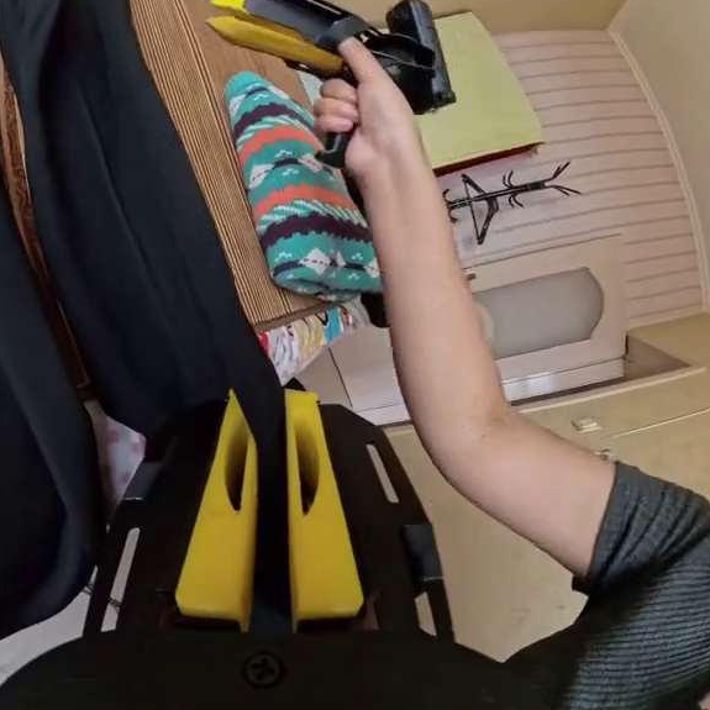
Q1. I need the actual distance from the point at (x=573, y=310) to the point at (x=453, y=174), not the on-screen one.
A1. 97 cm

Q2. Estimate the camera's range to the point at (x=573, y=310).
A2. 182 cm

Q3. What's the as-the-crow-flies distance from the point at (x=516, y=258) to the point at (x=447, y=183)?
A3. 53 cm

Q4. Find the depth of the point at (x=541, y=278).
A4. 180 cm

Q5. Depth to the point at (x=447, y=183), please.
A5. 172 cm

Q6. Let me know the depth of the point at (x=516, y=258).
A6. 180 cm

